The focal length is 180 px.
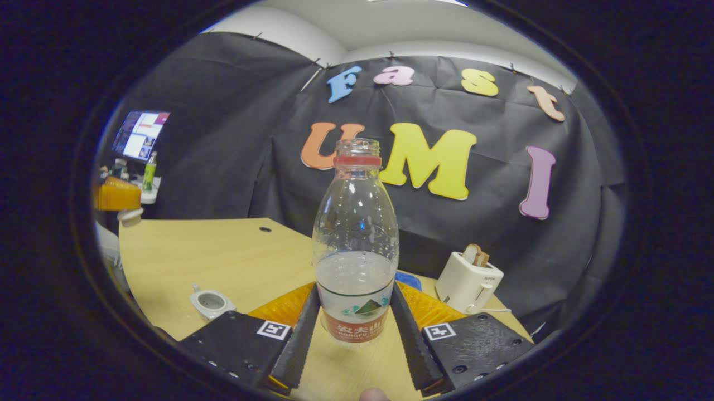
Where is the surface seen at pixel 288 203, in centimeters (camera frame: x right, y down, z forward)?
(-36.3, -1.1, 88.5)

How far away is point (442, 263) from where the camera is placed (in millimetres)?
567

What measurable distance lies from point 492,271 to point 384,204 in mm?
452

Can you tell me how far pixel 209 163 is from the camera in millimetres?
835

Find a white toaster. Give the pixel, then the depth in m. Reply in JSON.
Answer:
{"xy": [467, 281], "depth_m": 0.344}

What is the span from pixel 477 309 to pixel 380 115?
0.946m

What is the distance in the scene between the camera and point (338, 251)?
103 mm

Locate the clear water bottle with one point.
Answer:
(355,245)

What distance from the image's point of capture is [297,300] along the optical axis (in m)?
0.105

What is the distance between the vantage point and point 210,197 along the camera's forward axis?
0.833 m

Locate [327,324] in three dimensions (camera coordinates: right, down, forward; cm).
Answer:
(-2.8, 12.3, 12.6)

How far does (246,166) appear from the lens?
953mm

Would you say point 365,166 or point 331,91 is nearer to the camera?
point 365,166

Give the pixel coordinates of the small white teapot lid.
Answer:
(130, 216)

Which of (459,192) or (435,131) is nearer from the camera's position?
(459,192)

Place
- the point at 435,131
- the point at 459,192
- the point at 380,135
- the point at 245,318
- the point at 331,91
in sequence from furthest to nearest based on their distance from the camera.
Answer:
the point at 331,91
the point at 380,135
the point at 435,131
the point at 459,192
the point at 245,318

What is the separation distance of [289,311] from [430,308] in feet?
0.301

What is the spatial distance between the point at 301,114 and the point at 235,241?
97.9cm

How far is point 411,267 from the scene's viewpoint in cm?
62.0

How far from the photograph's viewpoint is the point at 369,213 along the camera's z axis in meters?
0.104
